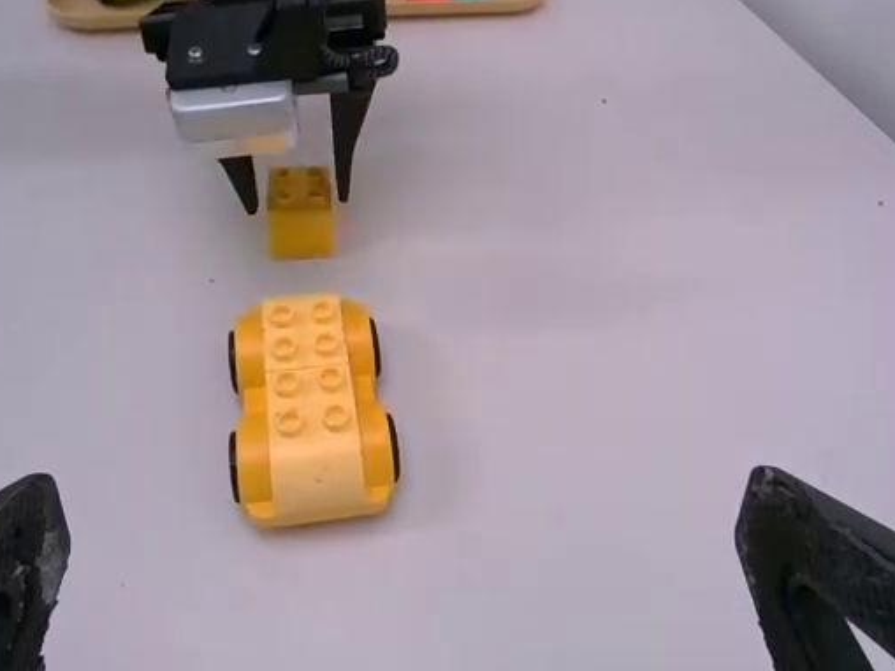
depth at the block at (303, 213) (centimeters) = 34
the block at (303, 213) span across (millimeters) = 32
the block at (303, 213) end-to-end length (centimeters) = 5
